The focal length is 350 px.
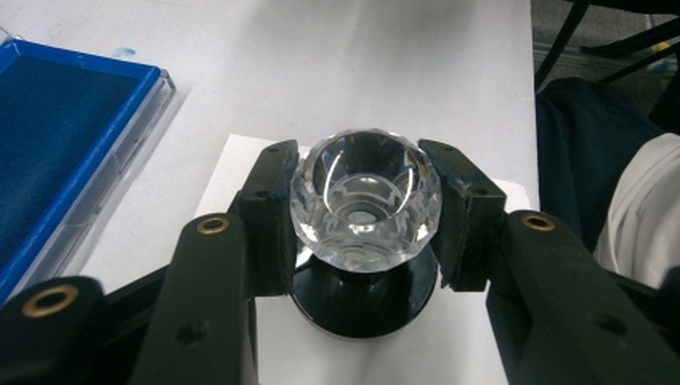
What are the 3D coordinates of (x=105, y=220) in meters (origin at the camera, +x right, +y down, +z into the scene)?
(-0.102, 0.012, 0.149)

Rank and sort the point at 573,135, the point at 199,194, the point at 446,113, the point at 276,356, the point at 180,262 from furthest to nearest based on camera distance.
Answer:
the point at 573,135
the point at 446,113
the point at 199,194
the point at 276,356
the point at 180,262

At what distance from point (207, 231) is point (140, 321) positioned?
0.80 inches

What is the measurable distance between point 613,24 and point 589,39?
134 mm

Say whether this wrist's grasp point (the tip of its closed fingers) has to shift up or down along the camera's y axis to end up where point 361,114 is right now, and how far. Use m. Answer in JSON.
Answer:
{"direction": "up", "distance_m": 0.035}

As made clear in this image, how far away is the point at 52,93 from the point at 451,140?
0.193 metres

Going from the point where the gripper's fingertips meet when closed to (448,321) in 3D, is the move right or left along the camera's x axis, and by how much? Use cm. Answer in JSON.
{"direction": "right", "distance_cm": 3.6}

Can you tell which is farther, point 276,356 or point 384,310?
point 276,356

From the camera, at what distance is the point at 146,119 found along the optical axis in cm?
16.7

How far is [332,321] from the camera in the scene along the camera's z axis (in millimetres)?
100

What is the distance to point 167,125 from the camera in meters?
0.173

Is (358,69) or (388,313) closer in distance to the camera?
(388,313)

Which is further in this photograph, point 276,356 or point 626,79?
point 626,79

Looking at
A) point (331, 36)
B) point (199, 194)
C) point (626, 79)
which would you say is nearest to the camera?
point (199, 194)

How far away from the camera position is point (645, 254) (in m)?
0.190

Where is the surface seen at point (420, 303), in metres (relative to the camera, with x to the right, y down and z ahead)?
(0.024, 0.033, 0.103)

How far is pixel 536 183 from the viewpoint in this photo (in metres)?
0.160

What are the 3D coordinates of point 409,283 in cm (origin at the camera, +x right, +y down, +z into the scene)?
(2.0, 2.7, 10.3)

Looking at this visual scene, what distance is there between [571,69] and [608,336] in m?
1.412

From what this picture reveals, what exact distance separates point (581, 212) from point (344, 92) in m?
0.181

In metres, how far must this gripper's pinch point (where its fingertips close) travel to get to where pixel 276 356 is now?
0.072

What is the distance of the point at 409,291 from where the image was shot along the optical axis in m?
0.102

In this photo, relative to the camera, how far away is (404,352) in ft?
0.414

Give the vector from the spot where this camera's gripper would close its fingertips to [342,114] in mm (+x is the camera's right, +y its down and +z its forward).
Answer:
(-4, -35, 70)

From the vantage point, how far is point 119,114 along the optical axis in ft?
0.512

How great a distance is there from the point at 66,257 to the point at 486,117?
0.652 ft

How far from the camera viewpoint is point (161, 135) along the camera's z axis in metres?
0.170
